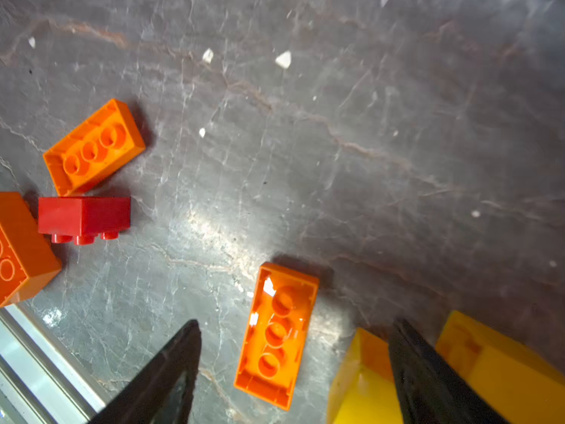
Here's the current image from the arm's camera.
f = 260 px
Question: Excluding the object nearer the left edge of the view, which one remains, the yellow block at pixel (x=518, y=383) or the red lego at pixel (x=81, y=218)?
Answer: the yellow block

Question: If a sideways scanning beam hits the red lego at pixel (x=81, y=218) after the yellow block at pixel (x=518, y=383), is it travelling toward the right or left?
Answer: left

